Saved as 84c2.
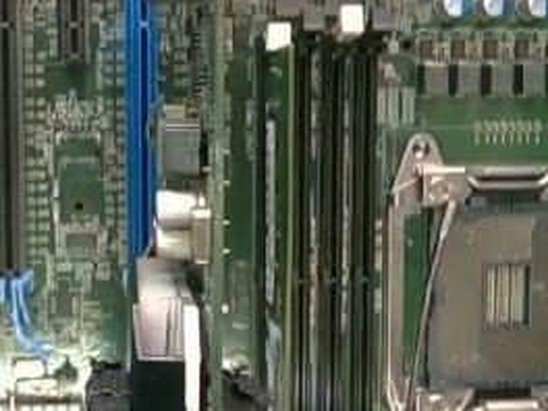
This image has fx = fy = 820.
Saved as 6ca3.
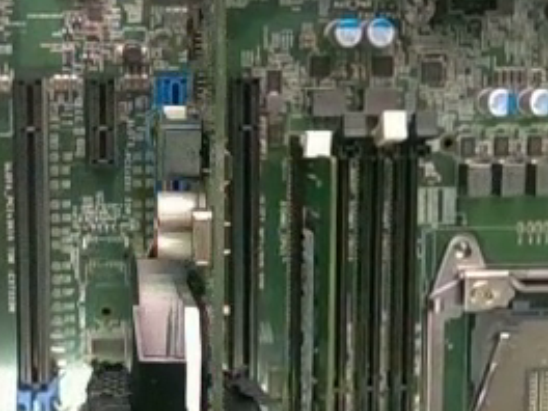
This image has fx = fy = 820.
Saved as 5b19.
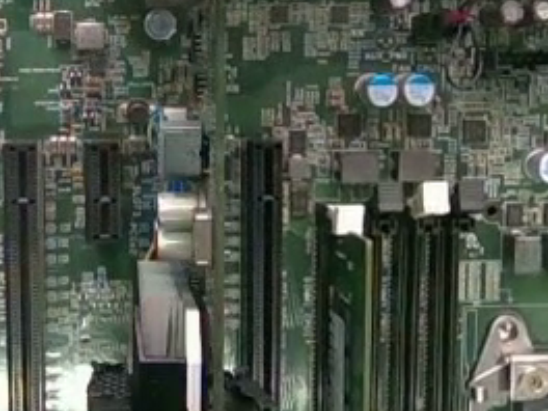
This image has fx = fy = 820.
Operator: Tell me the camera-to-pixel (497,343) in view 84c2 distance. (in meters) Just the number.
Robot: 0.280
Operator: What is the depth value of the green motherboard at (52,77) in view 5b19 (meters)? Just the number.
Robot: 0.203
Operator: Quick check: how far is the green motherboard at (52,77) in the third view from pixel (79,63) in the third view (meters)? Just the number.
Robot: 0.008
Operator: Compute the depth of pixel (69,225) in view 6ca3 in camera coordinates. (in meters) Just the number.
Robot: 0.236
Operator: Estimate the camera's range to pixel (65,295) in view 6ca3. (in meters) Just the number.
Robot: 0.239
